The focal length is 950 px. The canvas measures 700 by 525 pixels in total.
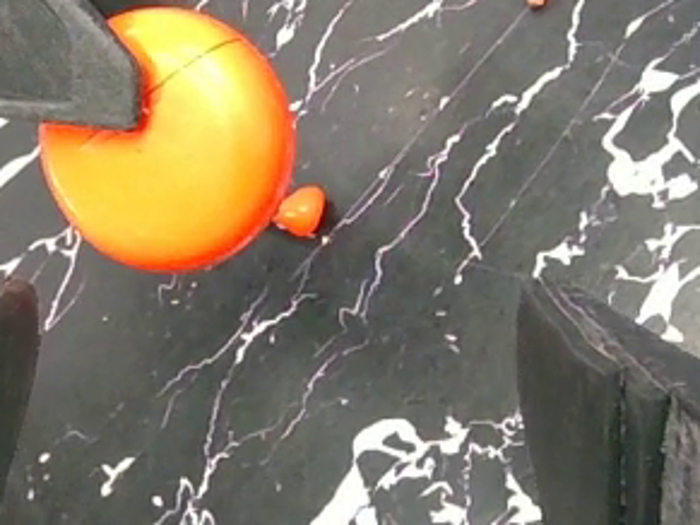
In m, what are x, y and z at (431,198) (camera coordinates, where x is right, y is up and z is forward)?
(0.026, 0.020, 0.301)

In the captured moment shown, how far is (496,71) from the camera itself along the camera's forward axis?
0.302 metres

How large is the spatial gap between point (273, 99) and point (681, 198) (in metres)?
0.150

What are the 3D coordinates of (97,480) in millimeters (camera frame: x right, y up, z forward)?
(-86, -74, 326)

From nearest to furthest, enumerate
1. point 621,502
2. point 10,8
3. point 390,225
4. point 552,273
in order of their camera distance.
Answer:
point 621,502 < point 10,8 < point 552,273 < point 390,225

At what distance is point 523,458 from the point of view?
0.272 metres

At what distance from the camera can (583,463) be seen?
0.385 ft

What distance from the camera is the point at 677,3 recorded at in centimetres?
28.4

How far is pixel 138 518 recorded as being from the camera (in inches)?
12.44

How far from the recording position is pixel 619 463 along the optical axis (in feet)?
0.343

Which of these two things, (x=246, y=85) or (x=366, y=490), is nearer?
(x=246, y=85)

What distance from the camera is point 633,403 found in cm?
9.9

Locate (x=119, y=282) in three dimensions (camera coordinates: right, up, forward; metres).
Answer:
(-0.083, -0.007, 0.342)

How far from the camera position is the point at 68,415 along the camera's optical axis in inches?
13.27

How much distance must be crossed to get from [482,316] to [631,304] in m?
0.043

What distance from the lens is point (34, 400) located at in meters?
0.344

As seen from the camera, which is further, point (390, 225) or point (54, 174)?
point (390, 225)

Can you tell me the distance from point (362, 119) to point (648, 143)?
9.4 cm

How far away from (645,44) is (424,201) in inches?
3.25

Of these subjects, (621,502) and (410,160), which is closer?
(621,502)

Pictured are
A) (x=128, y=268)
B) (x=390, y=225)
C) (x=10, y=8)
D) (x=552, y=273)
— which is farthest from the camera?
(x=128, y=268)

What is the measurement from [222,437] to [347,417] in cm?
4.4

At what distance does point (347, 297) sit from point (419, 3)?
0.339 ft
